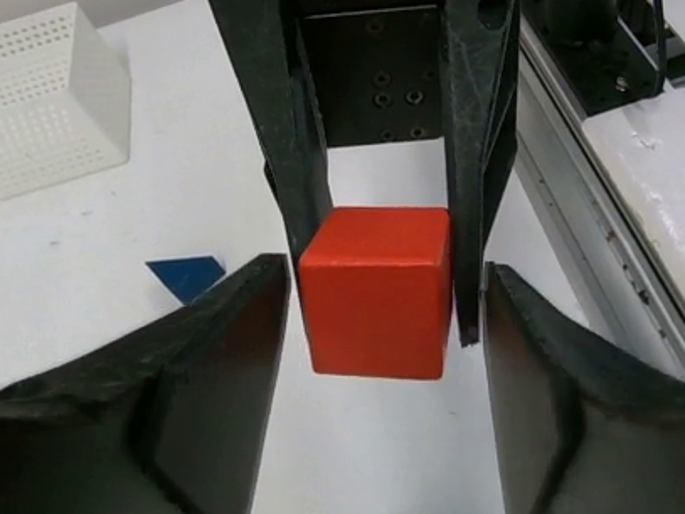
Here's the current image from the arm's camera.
[request] A point one quarter of the way from the blue block at pixel (189,278) toward the red block at pixel (376,273) lies on which side of the blue block at pixel (189,278), left or right?
[reply] right
[request] The arm must reach the red block at pixel (376,273), starting from the blue block at pixel (189,278); which direction across the image is that, left or right?
[reply] right
[request] With focus locked on the blue block at pixel (189,278), does the red block at pixel (376,273) sit behind the focus or in front of the focus?
[reply] in front of the focus
